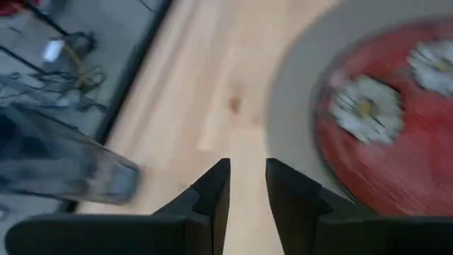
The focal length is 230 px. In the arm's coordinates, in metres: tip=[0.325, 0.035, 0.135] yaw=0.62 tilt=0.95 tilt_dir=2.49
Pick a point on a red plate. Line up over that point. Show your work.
Red plate: pixel (397, 174)
Where the gripper would land: (294, 218)
Error right in the image ≈ 0.092 m
Error up in the image ≈ 0.026 m
Image right, in the arm's axes = (cos(yaw), sin(yaw)) = (cos(0.62), sin(0.62)) = (0.814, 0.581)
Image up, in the arm's axes = (-sin(yaw), cos(yaw)) = (-0.581, 0.814)
Move = error right × image right + error up × image up = 0.092 × (0.814, 0.581) + 0.026 × (-0.581, 0.814) = (0.060, 0.075) m
Goal = tip + move = (0.325, 0.035) + (0.060, 0.075) = (0.385, 0.110) m
Length of the move = √(0.060² + 0.075²) = 0.096 m
Already lined up (within 0.02 m)? 0.096 ≥ 0.02, so no
